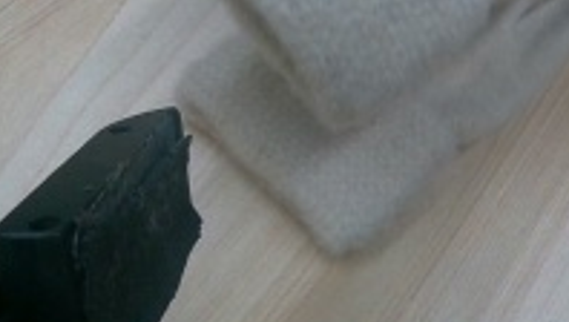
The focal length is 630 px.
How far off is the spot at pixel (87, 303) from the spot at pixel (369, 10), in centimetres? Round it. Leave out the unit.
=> 9
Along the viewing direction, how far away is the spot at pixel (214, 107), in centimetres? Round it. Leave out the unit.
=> 20
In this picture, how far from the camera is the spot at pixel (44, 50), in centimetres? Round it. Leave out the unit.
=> 21
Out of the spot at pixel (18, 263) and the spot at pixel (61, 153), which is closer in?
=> spot at pixel (18, 263)
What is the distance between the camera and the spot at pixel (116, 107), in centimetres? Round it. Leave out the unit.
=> 21
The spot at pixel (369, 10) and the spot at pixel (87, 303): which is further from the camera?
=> spot at pixel (369, 10)
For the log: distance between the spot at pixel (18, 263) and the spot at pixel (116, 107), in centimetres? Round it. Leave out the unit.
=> 14
